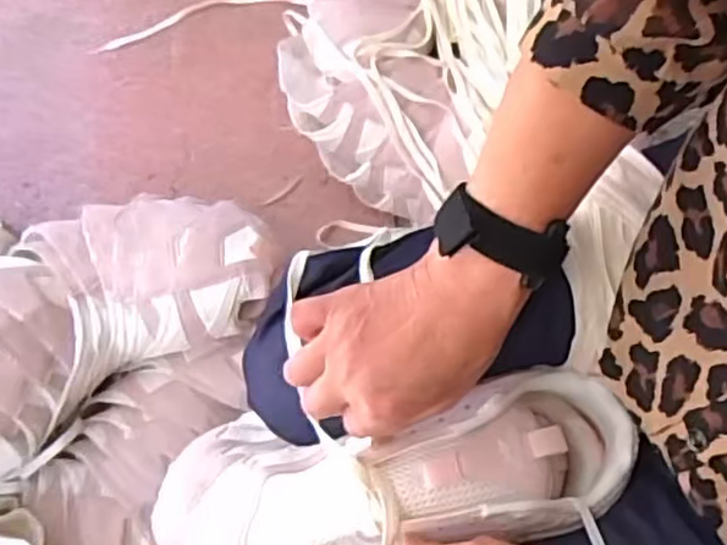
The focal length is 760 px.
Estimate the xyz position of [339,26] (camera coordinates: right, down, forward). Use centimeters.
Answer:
(-2.2, -27.9, 87.0)

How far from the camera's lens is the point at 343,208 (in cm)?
94.3

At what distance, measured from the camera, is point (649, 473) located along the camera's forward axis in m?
0.428

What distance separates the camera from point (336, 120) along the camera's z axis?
83.8cm

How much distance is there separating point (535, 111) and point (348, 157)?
1.829 feet

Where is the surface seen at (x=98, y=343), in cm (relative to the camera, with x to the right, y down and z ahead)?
(-23.3, 6.4, 76.5)

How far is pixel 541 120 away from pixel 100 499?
1.994 ft

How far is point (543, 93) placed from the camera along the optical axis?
12.15 inches

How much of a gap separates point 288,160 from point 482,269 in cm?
66.1

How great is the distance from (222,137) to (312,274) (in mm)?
535

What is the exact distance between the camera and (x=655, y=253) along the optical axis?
365 millimetres

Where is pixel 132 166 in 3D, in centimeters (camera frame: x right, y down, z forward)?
(-27.3, -13.3, 101.3)

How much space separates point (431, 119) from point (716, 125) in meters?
0.526

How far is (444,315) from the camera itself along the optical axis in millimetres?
357

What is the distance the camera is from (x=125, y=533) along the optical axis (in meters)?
0.763

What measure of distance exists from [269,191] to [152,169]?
0.490 ft

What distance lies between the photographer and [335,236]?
36.92 inches

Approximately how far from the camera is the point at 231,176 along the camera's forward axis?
99.1 centimetres
